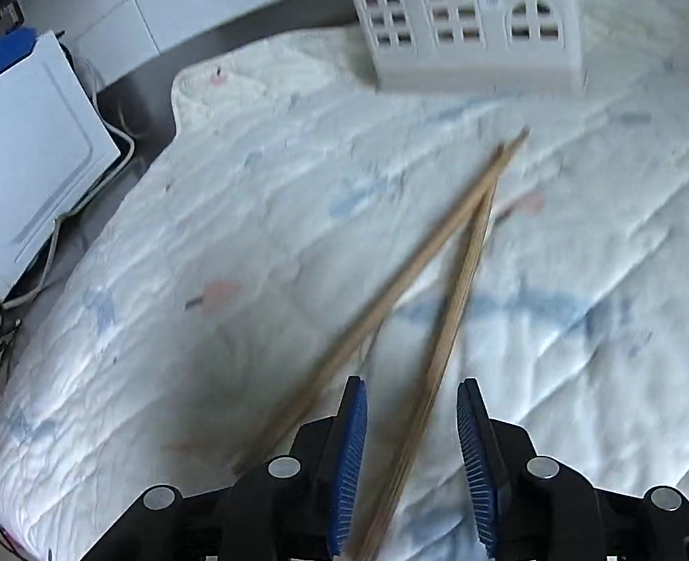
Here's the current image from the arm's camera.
In this picture, how far from the camera is the spot at pixel (x=619, y=358)? Answer in cm. Round it. Answer in a sentence.
The depth is 13 centimetres.
Estimate depth: the spot at pixel (x=328, y=218). Answer in cm. Round it. Tell me briefly.
Roughly 25 centimetres.
which is deeper the spot at pixel (x=475, y=216) or the spot at pixel (x=189, y=252)
Tell me briefly.
The spot at pixel (x=189, y=252), by depth.
Along the viewing direction, how far away is the spot at pixel (x=345, y=483)? Answer in cm. Round it. Answer in a sentence.
That's 8 centimetres.
So how far away from us is the spot at pixel (x=437, y=152) in this picture? Answer in cm. Round it. Tell me briefly.
Roughly 26 centimetres.
How far back from the lens is the spot at pixel (x=331, y=381)? Answer in cm. Round it. Answer in a sentence.
Its depth is about 17 centimetres.
What's the straight distance from the spot at pixel (x=437, y=152) over to the spot at pixel (x=328, y=218)? Answer in cm. Round it. Tell me briefly.
Around 8 centimetres, point to point.
Quick check: how far is the spot at pixel (x=189, y=252) from the spot at pixel (x=331, y=381)? Answer in cm. Round it. Tell me briefly.
Estimated: 17 centimetres.
